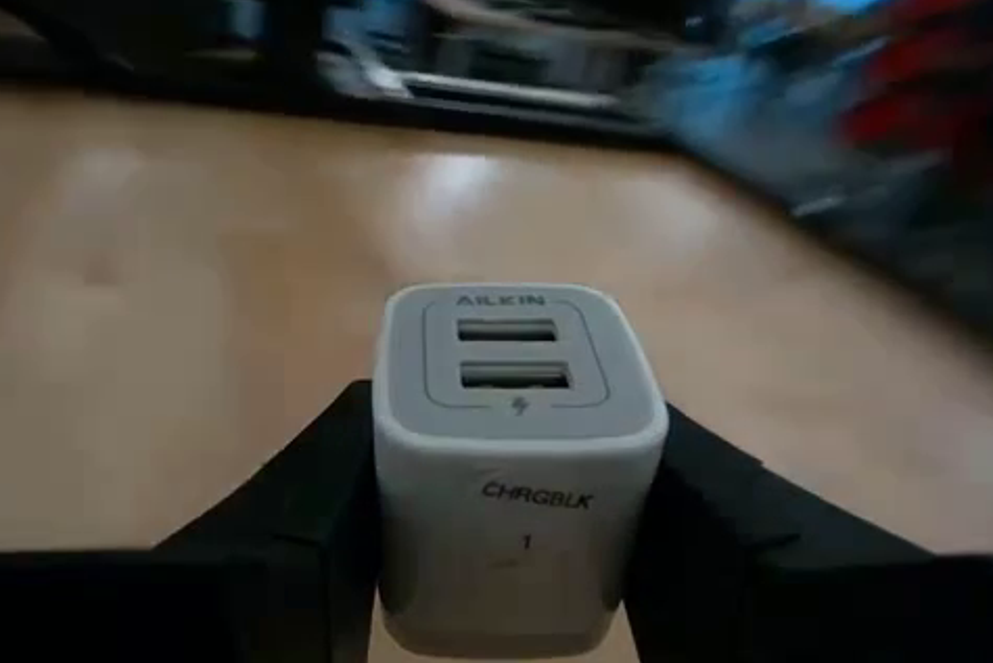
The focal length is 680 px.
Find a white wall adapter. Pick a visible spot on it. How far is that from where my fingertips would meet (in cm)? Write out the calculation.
Where the fingertips would meet: at (487, 407), depth ≈ 10.9 cm
White wall adapter: at (517, 402), depth ≈ 7.6 cm
Forward = object depth - fingertip depth = 7.6 - 10.9 = -3.3 cm
Right of the fingertips ≈ 0.0 cm
Down from the fingertips ≈ -0.6 cm
Straight-line distance = √(forward² + right² + down²) = √((-3.3)² + 0.0² + (-0.6)²) = 3.4 cm
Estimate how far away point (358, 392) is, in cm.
9.9
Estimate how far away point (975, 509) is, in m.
0.27
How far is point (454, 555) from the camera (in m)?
0.08
